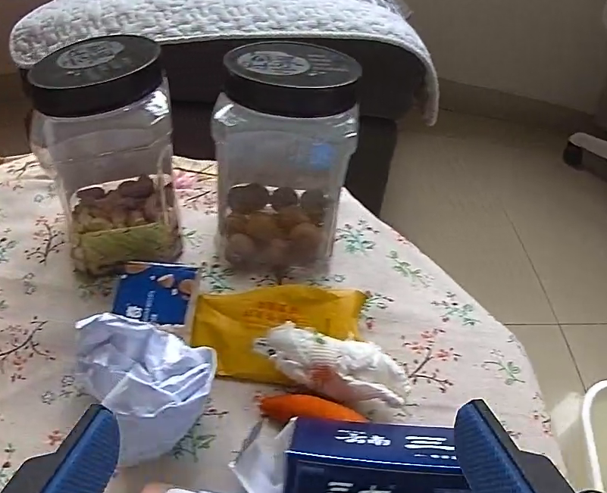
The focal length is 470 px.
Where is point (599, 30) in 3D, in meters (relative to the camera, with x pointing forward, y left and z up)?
(1.053, -0.856, 0.645)

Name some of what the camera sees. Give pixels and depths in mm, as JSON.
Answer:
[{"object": "dark blue box", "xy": [384, 486], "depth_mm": 194}, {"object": "yellow packet", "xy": [278, 319], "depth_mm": 310}]

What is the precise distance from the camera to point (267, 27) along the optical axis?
51.3cm

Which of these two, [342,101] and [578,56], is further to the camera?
[578,56]

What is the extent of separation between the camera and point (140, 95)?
0.264m

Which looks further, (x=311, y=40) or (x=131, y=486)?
(x=311, y=40)

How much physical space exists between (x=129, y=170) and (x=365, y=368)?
197 mm

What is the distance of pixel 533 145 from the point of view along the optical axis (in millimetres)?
1166

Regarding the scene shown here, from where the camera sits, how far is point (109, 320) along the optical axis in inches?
9.56

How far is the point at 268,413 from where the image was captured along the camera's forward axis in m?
0.273

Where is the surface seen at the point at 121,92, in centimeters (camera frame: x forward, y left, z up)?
(25.1, 10.6, 9.3)

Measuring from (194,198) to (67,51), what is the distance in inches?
7.11

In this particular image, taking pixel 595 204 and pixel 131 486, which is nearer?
pixel 131 486

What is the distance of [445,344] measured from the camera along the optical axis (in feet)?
1.085

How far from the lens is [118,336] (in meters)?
0.246

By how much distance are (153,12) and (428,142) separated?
0.747m

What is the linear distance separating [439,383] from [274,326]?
0.395 feet

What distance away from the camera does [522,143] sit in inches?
45.64
